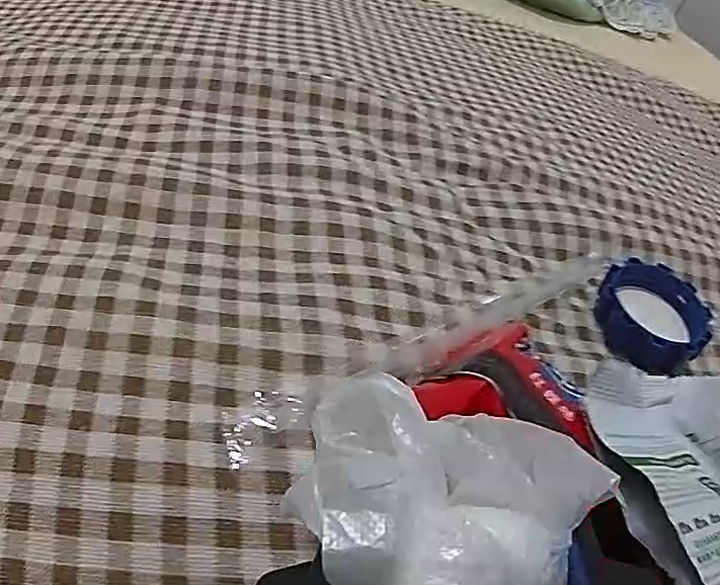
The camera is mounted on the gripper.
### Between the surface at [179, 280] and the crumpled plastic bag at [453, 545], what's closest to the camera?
The crumpled plastic bag at [453, 545].

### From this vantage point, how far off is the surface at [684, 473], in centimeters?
15.6 cm.

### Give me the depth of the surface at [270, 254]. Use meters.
0.218 m.

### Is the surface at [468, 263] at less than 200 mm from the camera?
Nope.

